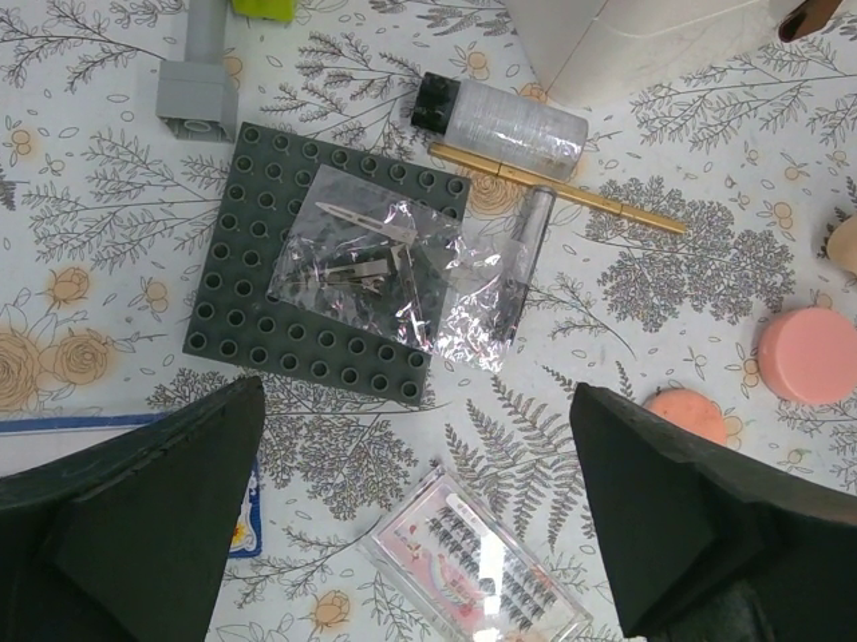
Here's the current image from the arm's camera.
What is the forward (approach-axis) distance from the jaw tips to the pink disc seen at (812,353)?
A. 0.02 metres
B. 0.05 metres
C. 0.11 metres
C
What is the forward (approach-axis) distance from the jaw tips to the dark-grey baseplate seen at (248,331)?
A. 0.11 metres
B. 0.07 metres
A
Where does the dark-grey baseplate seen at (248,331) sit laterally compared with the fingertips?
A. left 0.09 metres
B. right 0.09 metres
A
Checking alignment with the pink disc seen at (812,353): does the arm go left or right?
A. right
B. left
A
